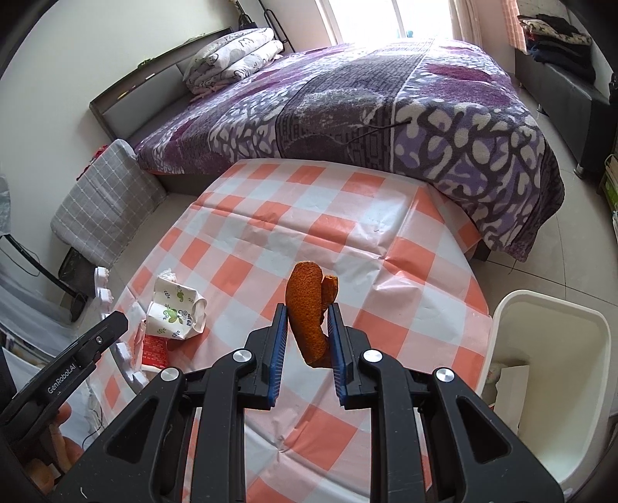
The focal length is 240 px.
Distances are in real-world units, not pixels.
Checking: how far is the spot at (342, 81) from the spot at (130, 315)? 71.5 cm
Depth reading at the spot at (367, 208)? 33.1 cm
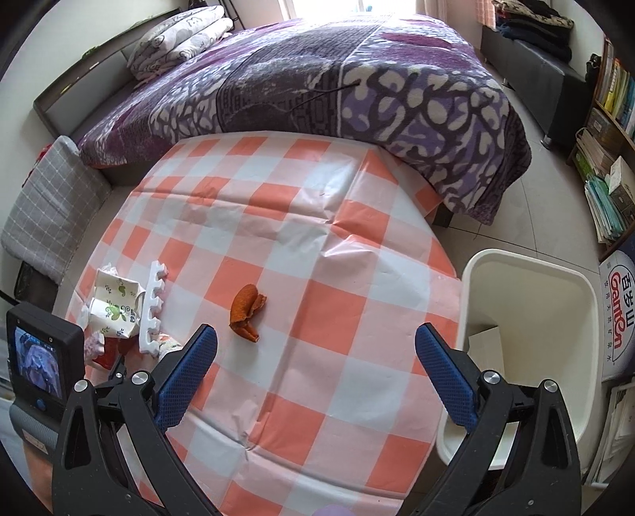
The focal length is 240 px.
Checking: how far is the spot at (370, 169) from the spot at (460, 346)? 24.3 cm
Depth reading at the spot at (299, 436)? 17.3 cm
